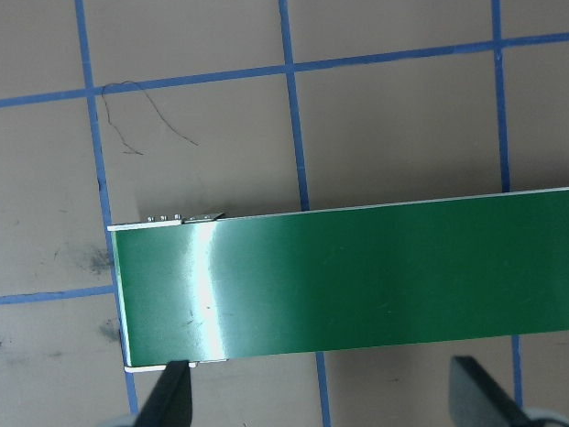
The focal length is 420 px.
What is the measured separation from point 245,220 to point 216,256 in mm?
49

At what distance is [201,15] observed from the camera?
49.6 centimetres

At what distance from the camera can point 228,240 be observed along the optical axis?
448mm

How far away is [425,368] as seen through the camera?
0.524 meters

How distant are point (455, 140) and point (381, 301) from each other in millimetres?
212

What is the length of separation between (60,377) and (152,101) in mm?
366

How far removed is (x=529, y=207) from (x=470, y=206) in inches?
2.40

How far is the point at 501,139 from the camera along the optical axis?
50.0cm

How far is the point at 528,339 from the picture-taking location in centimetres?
51.8

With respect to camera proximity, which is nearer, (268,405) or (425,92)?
(425,92)

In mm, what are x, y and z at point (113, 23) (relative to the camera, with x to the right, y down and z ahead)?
(-203, -225, 500)

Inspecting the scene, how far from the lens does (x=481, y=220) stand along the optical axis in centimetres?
43.9

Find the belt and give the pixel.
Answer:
(355, 279)

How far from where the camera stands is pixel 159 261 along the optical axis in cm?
45.1

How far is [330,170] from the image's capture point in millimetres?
508

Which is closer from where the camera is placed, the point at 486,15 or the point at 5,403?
the point at 486,15

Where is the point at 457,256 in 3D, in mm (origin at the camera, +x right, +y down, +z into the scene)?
(181, 45, 442)

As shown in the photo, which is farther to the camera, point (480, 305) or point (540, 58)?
point (540, 58)
